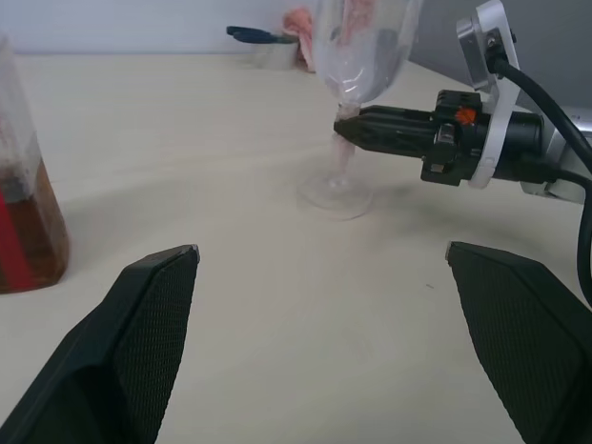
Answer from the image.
How far back from the lens is the spot at (486, 334)? A rough figure will do. Reply in plain English. The distance from the camera to the spot at (486, 334) comes out to 8 centimetres.
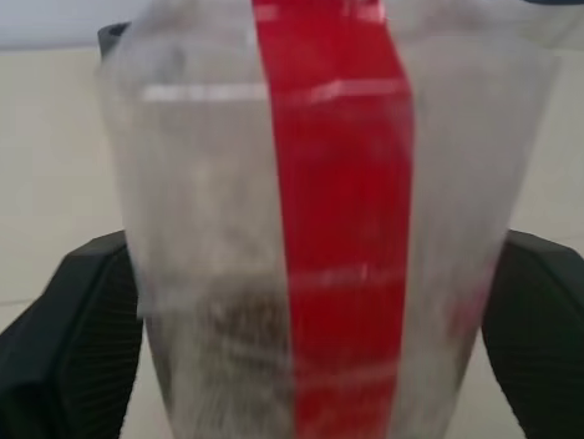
How far back from the lens is the spot at (508, 389)? A rough figure will do. Reply in plain English. The distance from the camera to the spot at (508, 389) comes out to 8 centimetres.
